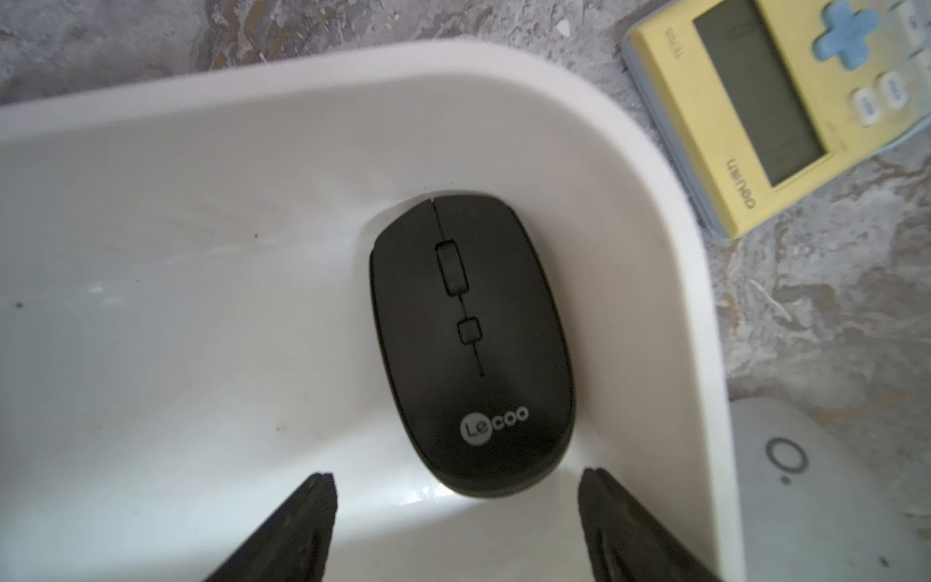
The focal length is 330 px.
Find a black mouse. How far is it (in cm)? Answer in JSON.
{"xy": [467, 320], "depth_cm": 9.7}
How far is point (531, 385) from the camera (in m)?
0.094
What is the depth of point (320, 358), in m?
0.123
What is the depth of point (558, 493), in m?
0.129
